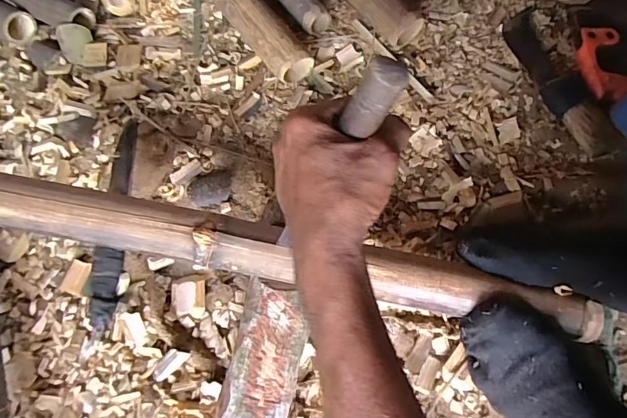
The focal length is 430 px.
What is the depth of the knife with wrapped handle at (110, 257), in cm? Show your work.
Edge pixels: (129, 120), (95, 340)
True size ≈ 28.0 cm
Size in pixels = sqrt((129 - 95)^2 + (340 - 120)^2) = 223 px
Distance = focal length * true size / size in pixels = 430 * 28.0 / 223 = 54.0 cm
